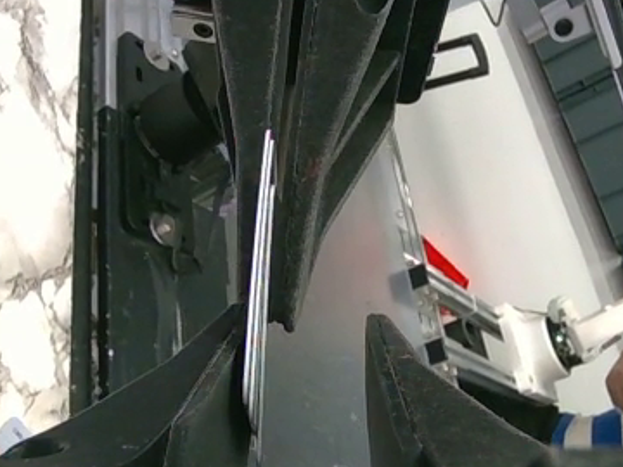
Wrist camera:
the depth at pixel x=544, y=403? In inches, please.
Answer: about 43.5 in
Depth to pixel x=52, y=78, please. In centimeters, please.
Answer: about 50.4 cm
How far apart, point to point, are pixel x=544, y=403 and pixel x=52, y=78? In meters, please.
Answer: about 0.921 m
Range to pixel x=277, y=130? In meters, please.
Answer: about 0.153 m
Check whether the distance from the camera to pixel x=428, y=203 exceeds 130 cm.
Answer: yep
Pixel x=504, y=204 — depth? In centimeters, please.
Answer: about 261.1 cm
